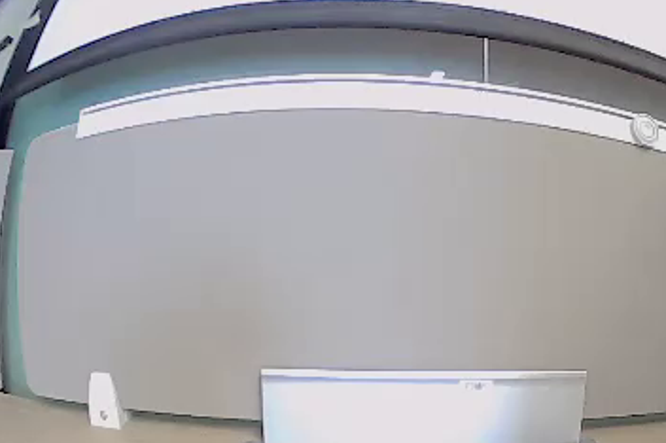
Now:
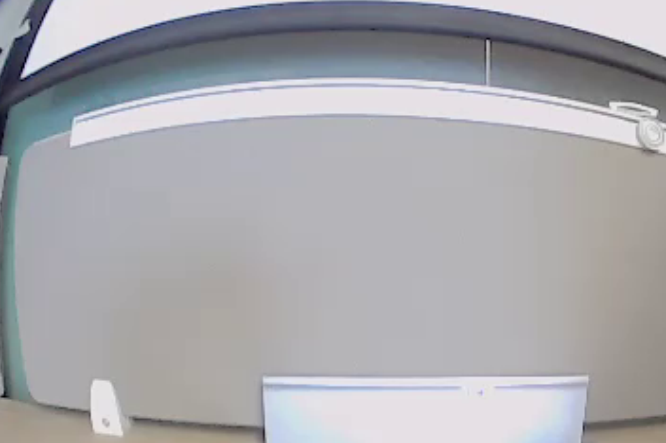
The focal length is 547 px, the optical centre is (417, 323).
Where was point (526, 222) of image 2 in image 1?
[524, 216]
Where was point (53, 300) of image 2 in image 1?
[54, 291]
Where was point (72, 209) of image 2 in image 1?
[75, 200]
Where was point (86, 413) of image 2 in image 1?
[84, 406]
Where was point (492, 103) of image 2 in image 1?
[490, 99]
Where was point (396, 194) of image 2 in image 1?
[396, 186]
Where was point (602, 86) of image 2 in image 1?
[598, 84]
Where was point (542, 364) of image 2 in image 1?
[540, 358]
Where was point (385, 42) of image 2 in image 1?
[385, 41]
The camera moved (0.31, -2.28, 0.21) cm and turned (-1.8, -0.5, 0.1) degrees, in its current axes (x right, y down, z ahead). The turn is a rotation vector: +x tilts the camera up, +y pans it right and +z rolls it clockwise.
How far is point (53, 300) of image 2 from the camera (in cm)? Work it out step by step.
Match in image 1: (54, 291)
Lens distortion: too large to triangulate
Depth by eye ≈ 43.4 cm
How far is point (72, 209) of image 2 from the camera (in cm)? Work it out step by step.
Match in image 1: (75, 200)
Lens distortion: too large to triangulate
Depth by eye ≈ 41.3 cm
